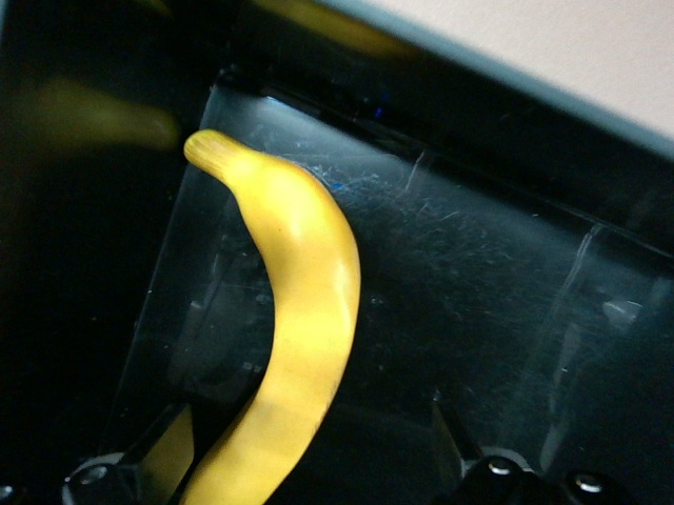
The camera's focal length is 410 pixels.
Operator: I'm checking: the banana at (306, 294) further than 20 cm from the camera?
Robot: Nope.
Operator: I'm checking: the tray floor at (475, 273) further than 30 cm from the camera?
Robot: Nope.
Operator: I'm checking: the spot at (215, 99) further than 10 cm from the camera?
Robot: Yep.
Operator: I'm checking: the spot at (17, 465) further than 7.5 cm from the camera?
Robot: Yep.
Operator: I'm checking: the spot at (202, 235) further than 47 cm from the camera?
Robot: Nope.
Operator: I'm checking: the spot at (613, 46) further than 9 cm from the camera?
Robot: Yep.
